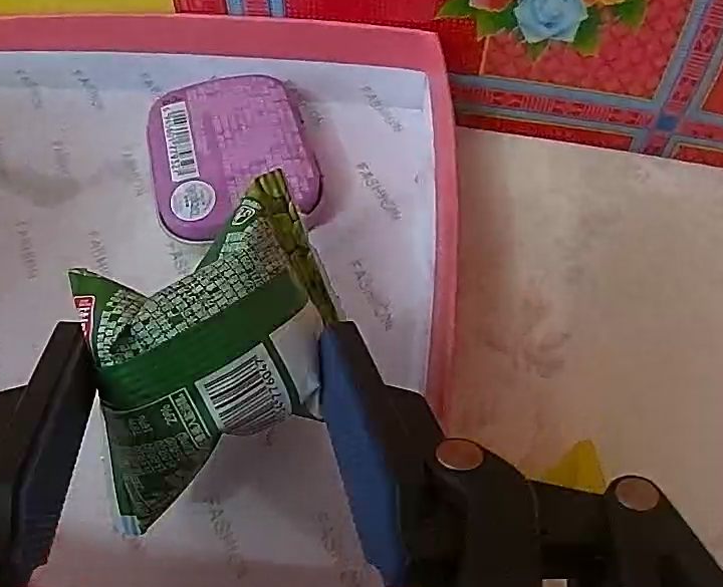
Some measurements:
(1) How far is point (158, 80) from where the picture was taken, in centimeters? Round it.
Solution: 20 centimeters
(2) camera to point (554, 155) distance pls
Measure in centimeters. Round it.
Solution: 20 centimeters
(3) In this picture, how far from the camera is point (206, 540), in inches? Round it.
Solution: 5 inches
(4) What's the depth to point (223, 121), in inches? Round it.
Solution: 7 inches
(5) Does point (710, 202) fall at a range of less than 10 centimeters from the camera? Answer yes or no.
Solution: no
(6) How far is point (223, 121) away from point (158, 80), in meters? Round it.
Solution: 0.04 meters
